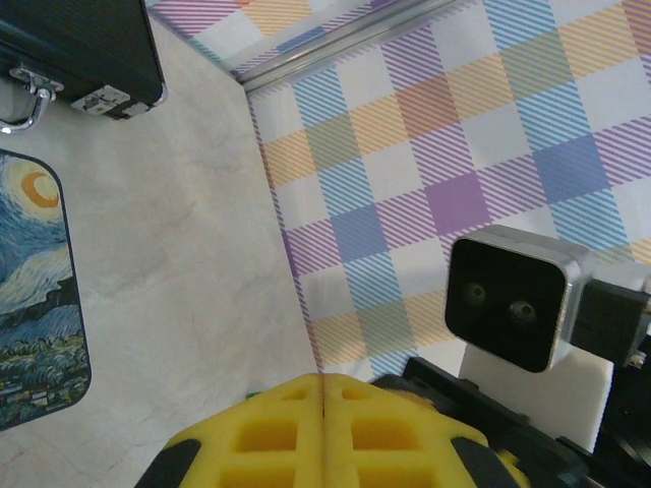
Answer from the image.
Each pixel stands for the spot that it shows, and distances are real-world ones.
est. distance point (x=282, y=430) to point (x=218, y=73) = 66.2 cm
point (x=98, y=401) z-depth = 28.5 cm
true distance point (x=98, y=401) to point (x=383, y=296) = 50.5 cm
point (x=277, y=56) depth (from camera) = 72.3 cm
